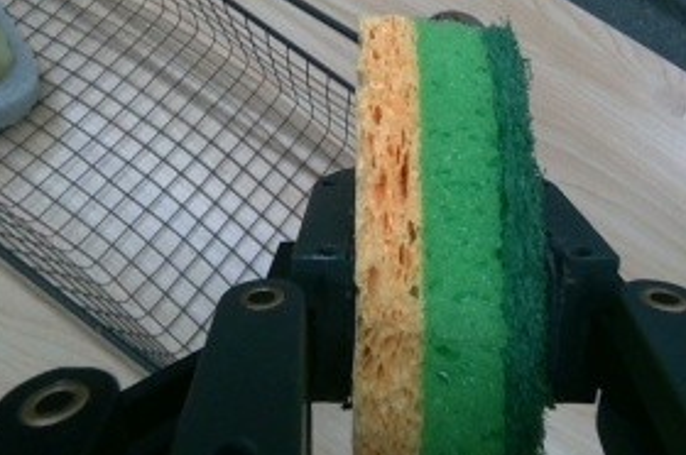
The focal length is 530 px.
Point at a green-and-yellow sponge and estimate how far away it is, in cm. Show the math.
Pixel: (447, 368)
Edge pixels: (356, 244), (542, 244)
Span in pixels = 542 - 356 = 186 px
Physical span ≈ 2.6 cm
Depth = focal length × physical span / span in pixels = 530 × 2.6 / 186 = 7.4 cm
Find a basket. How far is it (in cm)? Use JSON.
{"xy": [133, 194], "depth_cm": 28.7}
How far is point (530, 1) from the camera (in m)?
0.38
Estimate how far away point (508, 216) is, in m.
0.07
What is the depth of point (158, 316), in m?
0.27
